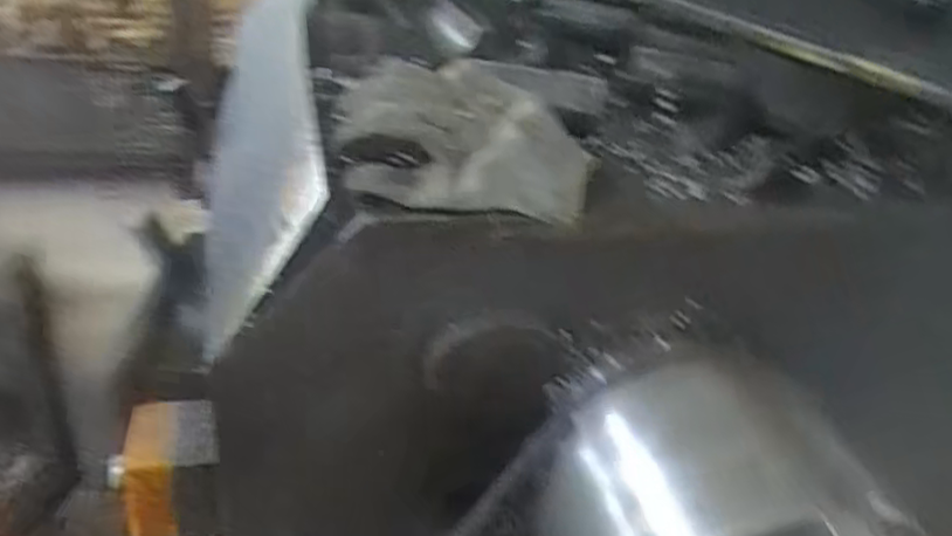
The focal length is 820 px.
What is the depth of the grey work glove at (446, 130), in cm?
52.9
